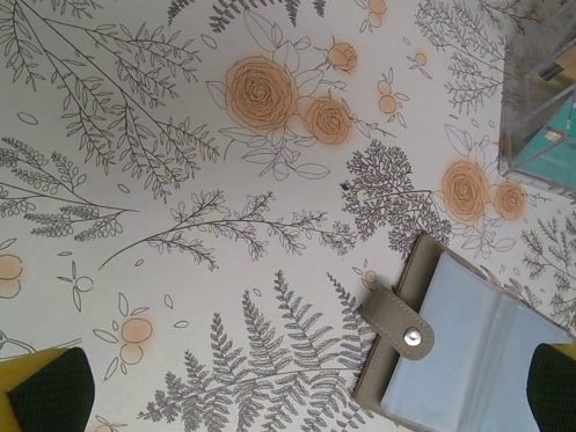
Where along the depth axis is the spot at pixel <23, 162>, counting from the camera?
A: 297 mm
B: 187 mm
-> B
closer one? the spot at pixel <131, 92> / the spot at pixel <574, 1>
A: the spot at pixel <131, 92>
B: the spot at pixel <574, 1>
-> A
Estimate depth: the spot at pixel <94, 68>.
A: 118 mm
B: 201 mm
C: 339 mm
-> B
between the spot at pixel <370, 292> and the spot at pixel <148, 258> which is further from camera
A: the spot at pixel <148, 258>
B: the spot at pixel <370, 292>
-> B
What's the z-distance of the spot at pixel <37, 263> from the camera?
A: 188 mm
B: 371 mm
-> A
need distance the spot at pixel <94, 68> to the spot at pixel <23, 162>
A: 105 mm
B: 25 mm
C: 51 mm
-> C
